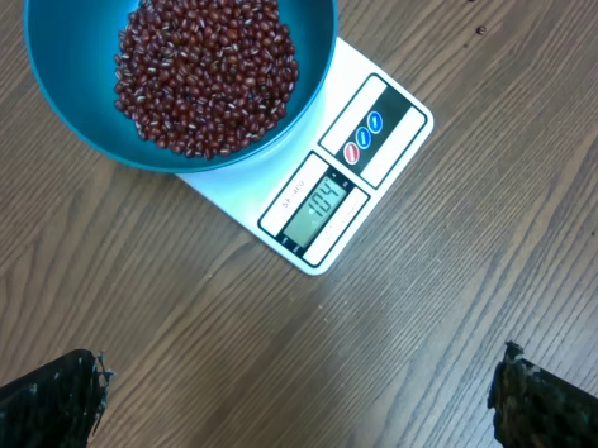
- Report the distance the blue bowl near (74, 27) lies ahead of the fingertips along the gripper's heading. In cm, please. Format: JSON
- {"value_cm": 20.6}
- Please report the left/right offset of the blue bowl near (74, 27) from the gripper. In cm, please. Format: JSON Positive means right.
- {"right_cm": -13.9}
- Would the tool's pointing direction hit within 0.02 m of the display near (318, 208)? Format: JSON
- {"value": false}
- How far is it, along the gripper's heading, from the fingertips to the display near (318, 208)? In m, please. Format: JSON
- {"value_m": 0.205}
